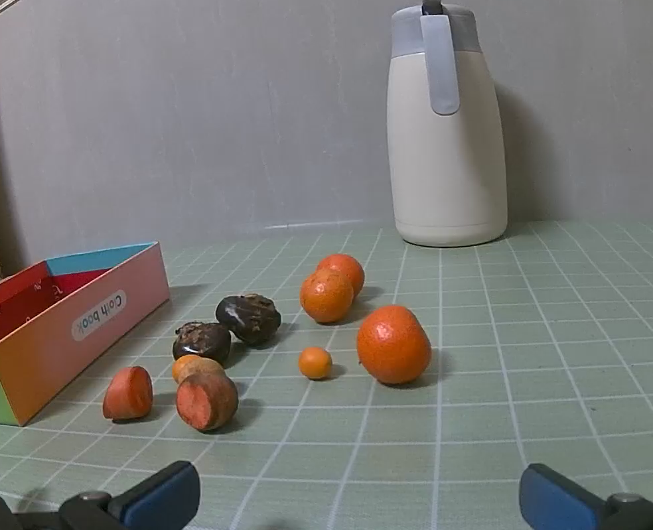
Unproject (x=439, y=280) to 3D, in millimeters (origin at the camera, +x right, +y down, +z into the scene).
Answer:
(102, 13, 441)

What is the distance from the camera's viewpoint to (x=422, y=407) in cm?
24.9

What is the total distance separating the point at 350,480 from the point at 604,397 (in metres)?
0.144

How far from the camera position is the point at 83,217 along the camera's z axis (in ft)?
2.668

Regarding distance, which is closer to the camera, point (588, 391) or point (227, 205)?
point (588, 391)

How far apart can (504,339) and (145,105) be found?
2.169 ft

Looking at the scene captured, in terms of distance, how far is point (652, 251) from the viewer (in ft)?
1.472

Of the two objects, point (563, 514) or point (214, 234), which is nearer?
point (563, 514)

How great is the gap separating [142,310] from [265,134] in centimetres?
34.7

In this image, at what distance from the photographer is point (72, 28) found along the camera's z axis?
72.3 centimetres

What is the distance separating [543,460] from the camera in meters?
0.187

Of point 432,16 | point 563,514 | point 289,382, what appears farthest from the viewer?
point 432,16

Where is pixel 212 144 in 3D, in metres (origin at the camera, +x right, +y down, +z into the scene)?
(-0.171, -0.184, 0.720)

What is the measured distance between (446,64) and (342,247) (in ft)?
0.818

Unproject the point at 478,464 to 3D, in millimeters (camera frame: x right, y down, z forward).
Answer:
(65, 84, 192)

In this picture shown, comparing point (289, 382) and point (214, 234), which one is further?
point (214, 234)

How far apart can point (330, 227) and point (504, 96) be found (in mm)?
304

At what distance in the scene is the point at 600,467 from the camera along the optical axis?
17.2 centimetres

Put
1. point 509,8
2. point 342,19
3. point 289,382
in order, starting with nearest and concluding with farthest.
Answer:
1. point 289,382
2. point 509,8
3. point 342,19

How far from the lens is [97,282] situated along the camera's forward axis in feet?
1.267

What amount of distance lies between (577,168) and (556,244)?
0.169 metres

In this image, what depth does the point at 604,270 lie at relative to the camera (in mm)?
413

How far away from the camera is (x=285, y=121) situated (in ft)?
2.248
